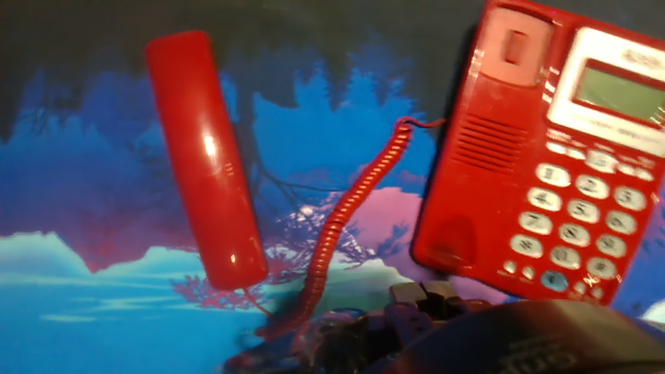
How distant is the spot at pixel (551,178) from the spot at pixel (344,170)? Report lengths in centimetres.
I'd say 15.5 centimetres.
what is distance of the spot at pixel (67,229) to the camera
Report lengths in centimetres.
Somewhere near 37.0 centimetres.
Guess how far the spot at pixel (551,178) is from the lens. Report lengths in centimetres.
34.5 centimetres from the camera.
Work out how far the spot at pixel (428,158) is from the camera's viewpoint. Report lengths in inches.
Depth: 15.2 inches.
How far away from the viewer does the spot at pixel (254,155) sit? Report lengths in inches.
Maybe 14.9 inches.
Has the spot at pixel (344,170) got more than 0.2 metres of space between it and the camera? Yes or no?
yes
